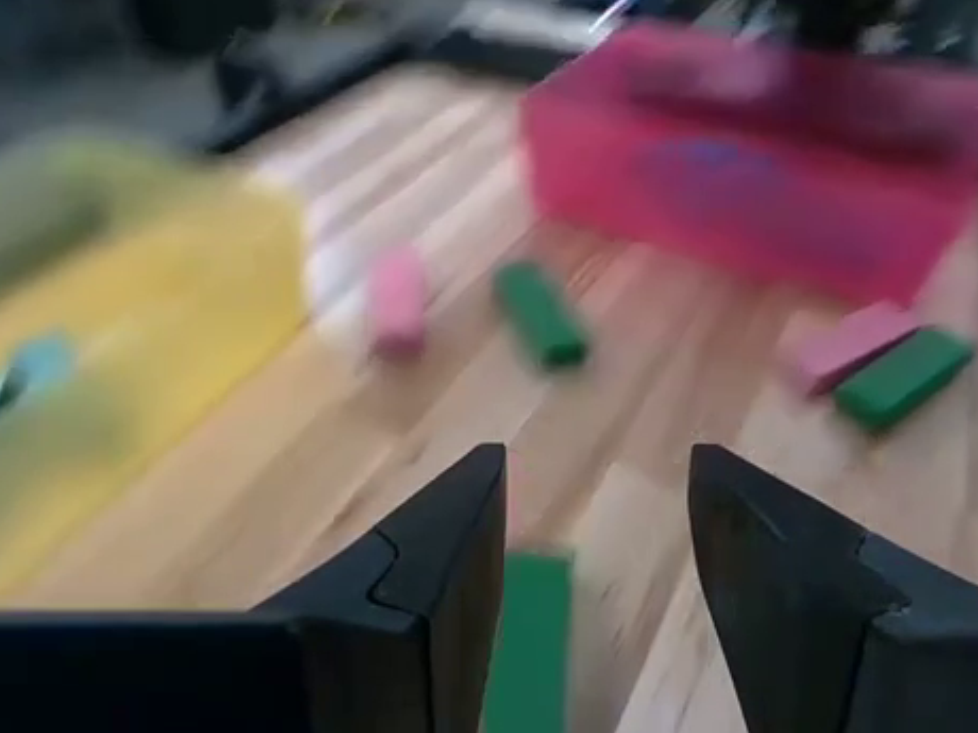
Q: If someone said the camera shows the green block at (917, 366) on the gripper's left, would you disagree or agree?
A: disagree
Q: From the camera's perspective, should a hand pushing the pink block at (832, 353) sideways away from the gripper start on its left or right side?
A: left
